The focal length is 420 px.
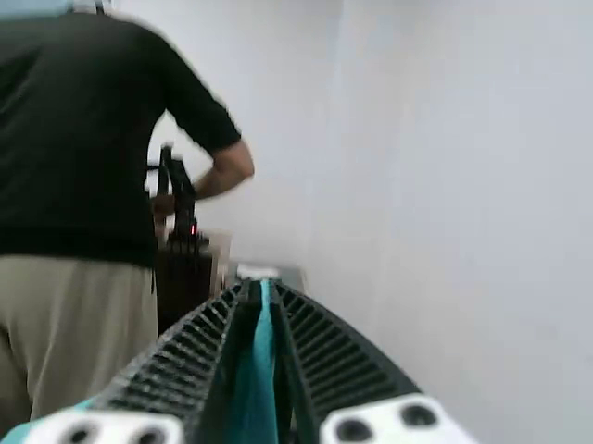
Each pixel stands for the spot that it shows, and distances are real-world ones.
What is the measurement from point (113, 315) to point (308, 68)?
1106 millimetres

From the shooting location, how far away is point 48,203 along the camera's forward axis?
585mm

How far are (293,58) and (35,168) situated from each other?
106.7 cm

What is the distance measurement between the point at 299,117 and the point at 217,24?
1.371 ft

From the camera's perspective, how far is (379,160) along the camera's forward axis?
1.16 metres

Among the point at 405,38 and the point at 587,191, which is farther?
the point at 405,38

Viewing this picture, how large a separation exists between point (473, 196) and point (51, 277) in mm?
706

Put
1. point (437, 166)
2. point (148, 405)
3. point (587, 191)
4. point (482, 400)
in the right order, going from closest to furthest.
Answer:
point (148, 405) < point (587, 191) < point (482, 400) < point (437, 166)

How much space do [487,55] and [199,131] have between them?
545 mm

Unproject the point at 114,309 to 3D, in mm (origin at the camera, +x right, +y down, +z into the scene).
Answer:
(-268, 142, 640)

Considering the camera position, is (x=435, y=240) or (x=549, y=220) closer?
(x=549, y=220)

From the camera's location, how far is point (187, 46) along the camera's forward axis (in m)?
1.44

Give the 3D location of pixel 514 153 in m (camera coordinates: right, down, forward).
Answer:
(0.364, -0.102, 0.689)

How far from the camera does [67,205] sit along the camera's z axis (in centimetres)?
59.5

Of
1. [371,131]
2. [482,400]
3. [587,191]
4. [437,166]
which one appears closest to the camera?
[587,191]

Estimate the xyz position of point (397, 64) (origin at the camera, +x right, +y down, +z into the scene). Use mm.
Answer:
(281, -400, 1113)

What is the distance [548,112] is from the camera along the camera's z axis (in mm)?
630

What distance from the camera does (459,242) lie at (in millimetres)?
806

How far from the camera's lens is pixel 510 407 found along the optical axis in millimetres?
652

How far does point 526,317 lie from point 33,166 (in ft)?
2.42

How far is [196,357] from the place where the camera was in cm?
9.7

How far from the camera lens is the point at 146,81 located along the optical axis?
647mm
